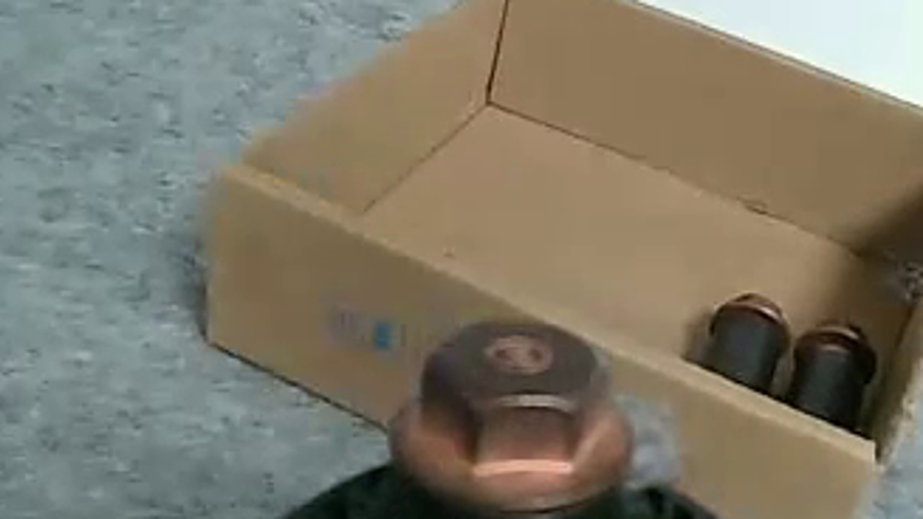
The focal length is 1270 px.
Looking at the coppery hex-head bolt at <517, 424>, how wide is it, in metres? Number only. 0.020
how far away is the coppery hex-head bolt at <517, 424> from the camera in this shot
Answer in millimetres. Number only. 108
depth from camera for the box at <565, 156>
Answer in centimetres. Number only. 39.4
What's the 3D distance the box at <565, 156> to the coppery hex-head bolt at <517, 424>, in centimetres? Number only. 28.9
